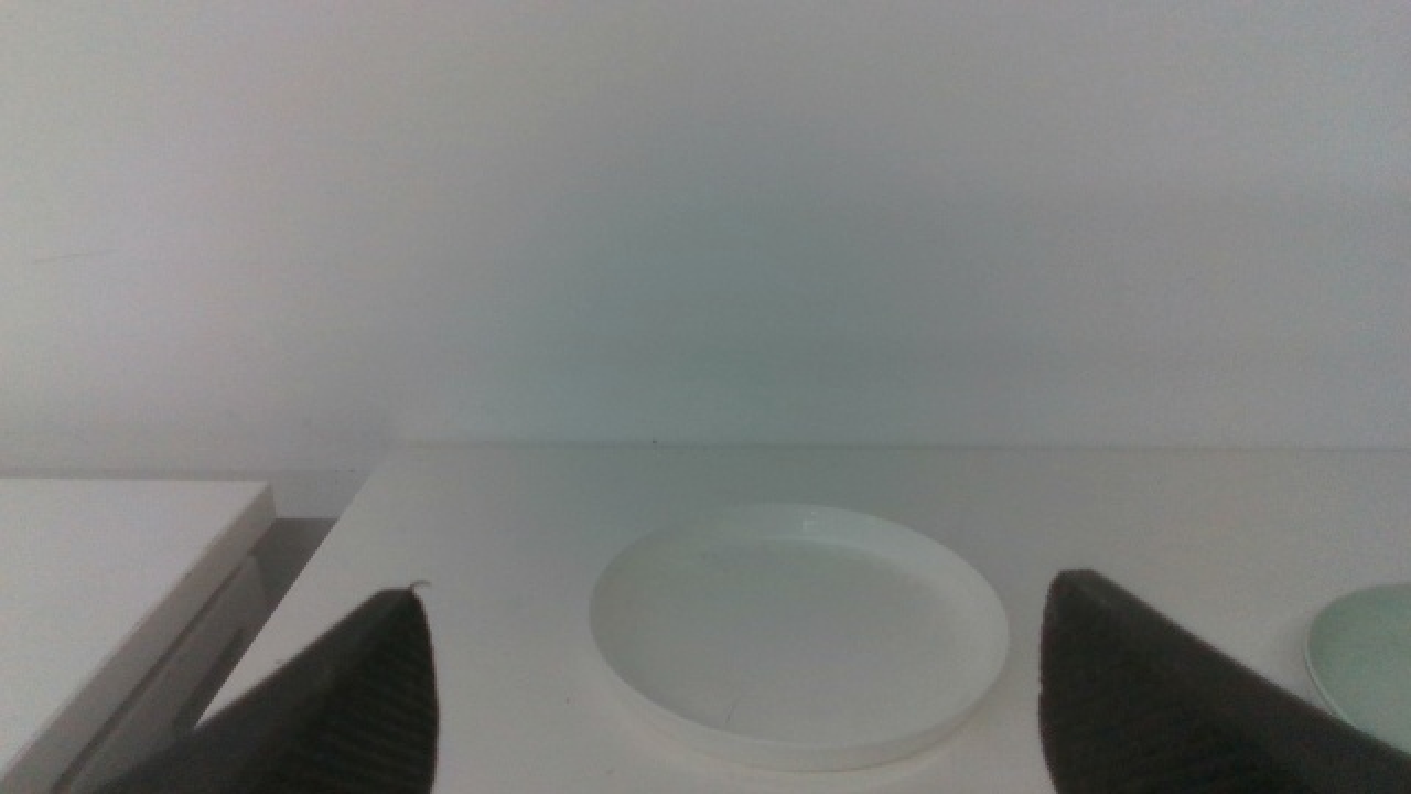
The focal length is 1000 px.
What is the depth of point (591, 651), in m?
0.45
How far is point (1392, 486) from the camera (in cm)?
61.0
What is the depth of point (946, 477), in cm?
62.2
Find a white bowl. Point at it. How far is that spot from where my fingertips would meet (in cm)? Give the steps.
Where the fingertips would meet: pixel (738, 657), depth: about 11.9 cm
White bowl: pixel (801, 629), depth: about 46.5 cm
Forward = object depth - fingertip depth = 46.5 - 11.9 = 34.6 cm
Right of the fingertips: about 4.1 cm
Down from the fingertips: about 7.7 cm
Straight-line distance = sqrt(forward^2 + right^2 + down^2) = sqrt(34.6^2 + 4.1^2 + 7.7^2) = 35.7 cm
